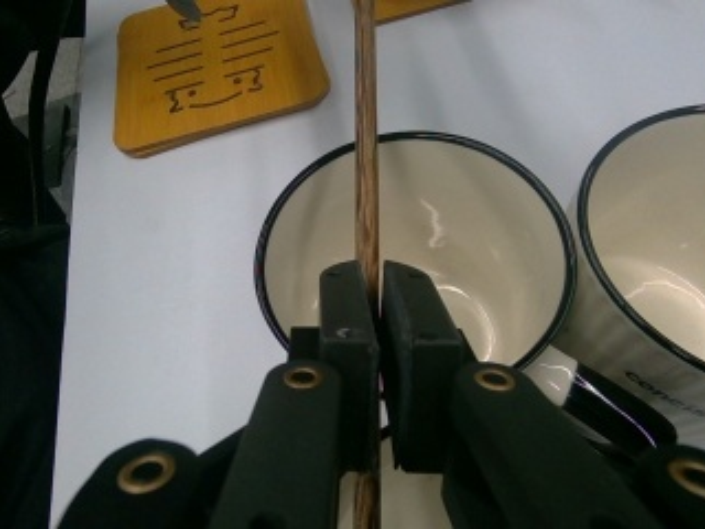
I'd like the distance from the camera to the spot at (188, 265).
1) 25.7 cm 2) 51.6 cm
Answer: 1
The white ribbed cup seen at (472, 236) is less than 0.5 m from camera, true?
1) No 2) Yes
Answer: 2
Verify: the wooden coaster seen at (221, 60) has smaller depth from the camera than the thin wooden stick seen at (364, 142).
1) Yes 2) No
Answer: 2
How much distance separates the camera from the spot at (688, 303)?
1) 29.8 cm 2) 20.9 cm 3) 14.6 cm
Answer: 2
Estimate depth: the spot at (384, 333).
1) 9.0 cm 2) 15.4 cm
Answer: 1
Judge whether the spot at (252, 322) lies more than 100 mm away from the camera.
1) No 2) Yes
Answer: 2
